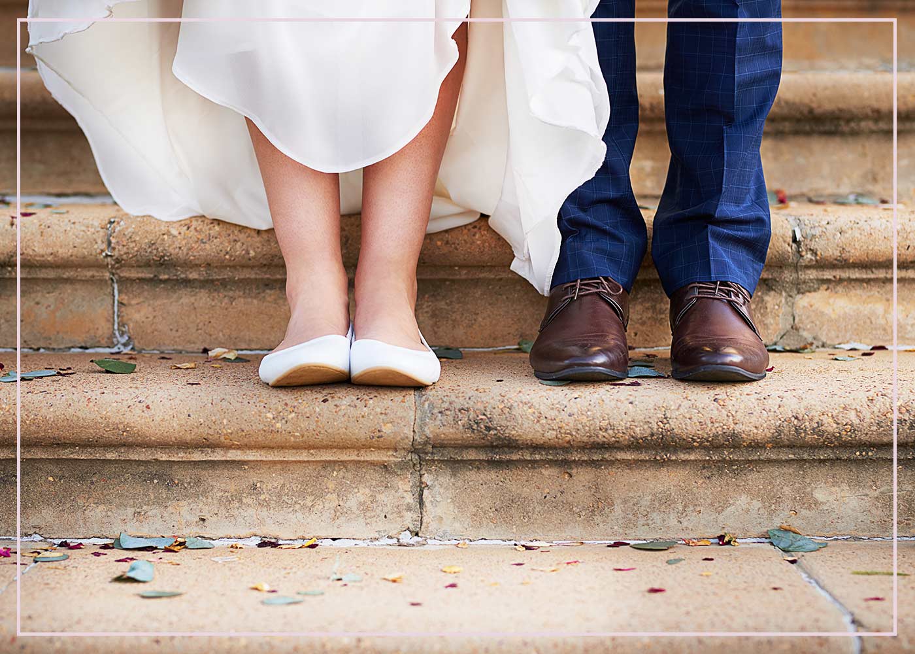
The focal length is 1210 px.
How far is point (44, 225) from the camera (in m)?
1.420
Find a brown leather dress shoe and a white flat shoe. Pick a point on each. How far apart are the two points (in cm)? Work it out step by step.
Brown leather dress shoe: pixel (583, 333), depth ≈ 128.1 cm
White flat shoe: pixel (309, 361), depth ≈ 120.5 cm
Offset in the image plane ≈ 28.4 cm
Depth offset = 128.1 - 120.5 = 7.6 cm
Straight-line distance = √(offset in the image plane² + depth offset²) = √(28.4² + 7.6²) = 29.4 cm
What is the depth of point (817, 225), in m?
1.421
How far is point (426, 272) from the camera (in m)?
1.446
